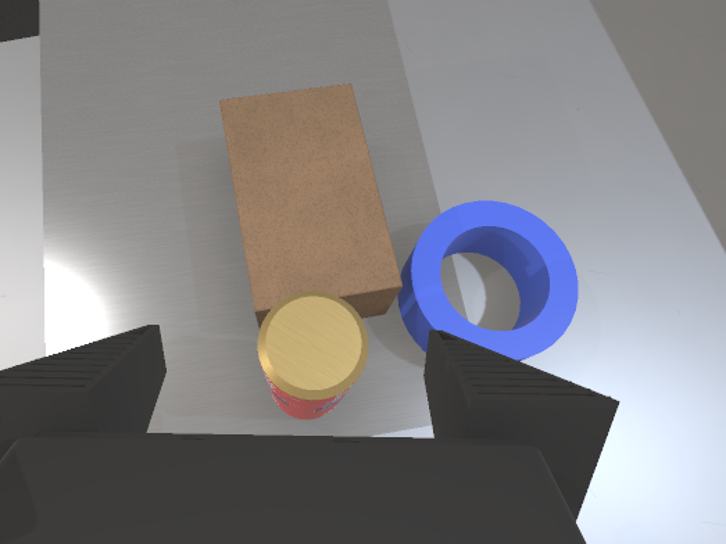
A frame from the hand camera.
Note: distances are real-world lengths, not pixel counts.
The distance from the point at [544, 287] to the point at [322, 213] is 16.3 cm.
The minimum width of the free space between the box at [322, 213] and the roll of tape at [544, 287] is 1.2 cm.
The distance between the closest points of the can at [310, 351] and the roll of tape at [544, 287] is 5.8 cm.
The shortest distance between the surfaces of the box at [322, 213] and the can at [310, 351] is 1.3 cm.
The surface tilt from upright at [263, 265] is 90°.
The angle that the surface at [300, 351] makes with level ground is 0°.
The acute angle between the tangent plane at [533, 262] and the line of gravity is 0°.
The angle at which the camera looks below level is 68°.
